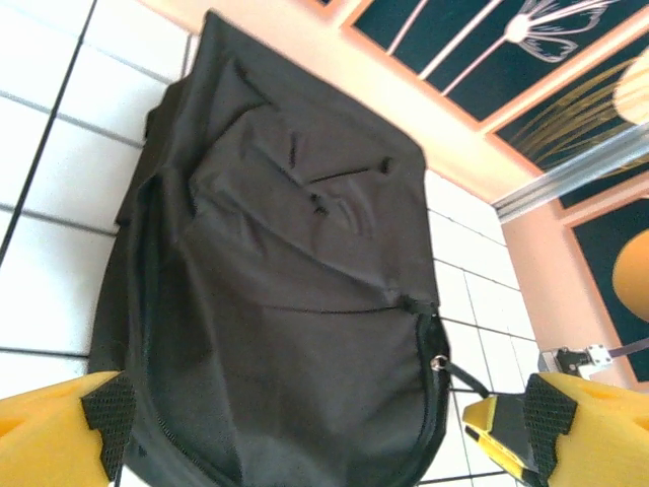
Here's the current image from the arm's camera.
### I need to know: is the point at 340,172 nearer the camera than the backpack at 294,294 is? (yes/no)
no

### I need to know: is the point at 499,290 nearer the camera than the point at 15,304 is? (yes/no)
no

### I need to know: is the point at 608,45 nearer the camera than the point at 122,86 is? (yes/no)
no

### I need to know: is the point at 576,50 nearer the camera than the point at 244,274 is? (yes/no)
no

